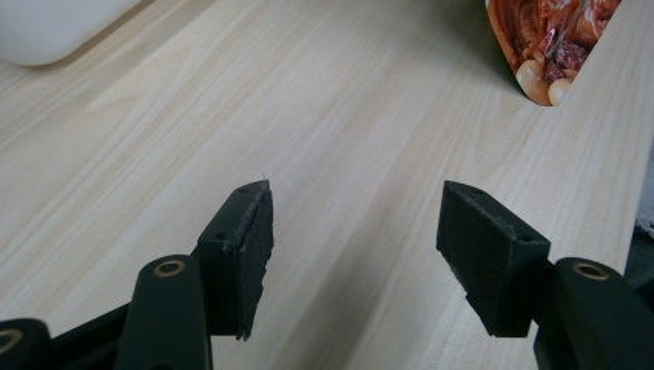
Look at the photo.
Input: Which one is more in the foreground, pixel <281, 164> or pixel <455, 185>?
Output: pixel <455, 185>
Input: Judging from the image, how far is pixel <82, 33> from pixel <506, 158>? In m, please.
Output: ~0.225 m
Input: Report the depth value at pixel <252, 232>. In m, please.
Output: ~0.079 m
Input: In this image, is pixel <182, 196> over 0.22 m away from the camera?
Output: no
